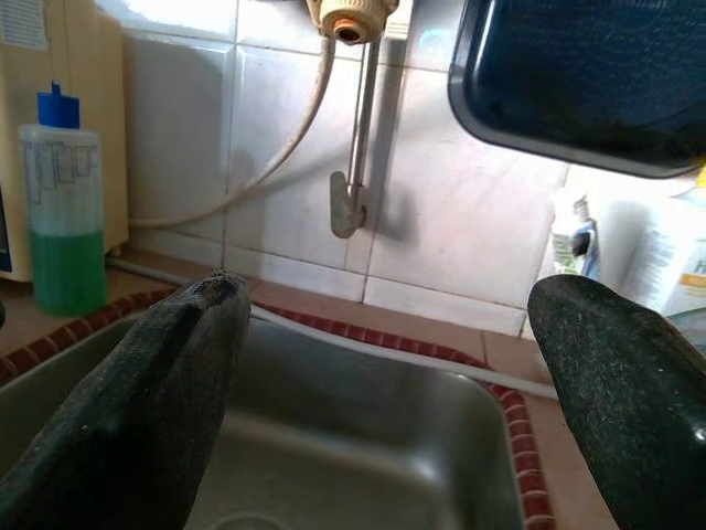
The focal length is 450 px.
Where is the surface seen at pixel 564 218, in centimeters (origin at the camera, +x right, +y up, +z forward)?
(18.4, 3.5, 38.5)

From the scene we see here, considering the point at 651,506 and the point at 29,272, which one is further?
the point at 29,272

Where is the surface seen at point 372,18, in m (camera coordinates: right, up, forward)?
(0.011, 0.151, 0.276)

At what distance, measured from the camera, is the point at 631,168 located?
0.43 meters

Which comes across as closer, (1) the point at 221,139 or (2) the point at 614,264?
(2) the point at 614,264

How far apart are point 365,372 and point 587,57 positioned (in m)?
0.37

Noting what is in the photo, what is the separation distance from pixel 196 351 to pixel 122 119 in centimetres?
53.5

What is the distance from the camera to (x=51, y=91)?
0.37 m

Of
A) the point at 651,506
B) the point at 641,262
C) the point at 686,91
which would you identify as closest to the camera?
the point at 651,506

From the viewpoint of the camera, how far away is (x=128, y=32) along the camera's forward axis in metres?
0.52

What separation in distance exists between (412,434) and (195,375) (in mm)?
450

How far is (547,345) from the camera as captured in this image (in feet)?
0.31

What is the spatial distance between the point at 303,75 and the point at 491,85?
20.5 centimetres

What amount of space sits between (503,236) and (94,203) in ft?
1.37

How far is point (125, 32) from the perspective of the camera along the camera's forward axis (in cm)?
51.9

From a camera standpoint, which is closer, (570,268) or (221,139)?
(570,268)

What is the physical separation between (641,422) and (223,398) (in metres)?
0.07

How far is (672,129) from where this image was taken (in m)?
0.39

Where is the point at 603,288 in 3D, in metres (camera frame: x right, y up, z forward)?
(0.049, -0.006, 0.085)

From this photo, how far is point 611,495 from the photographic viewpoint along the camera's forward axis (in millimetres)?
74

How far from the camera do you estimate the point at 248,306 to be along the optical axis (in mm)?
99

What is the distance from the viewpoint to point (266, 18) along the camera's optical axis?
48.3 cm

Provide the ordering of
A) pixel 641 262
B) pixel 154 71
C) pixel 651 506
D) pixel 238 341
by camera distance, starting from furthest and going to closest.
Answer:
pixel 154 71
pixel 641 262
pixel 238 341
pixel 651 506
